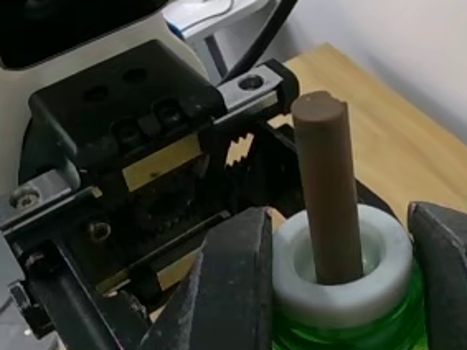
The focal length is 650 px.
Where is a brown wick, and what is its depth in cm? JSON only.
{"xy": [327, 187], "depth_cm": 8.3}
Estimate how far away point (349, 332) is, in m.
0.085
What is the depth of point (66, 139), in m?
0.140
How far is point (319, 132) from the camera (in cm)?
7.9
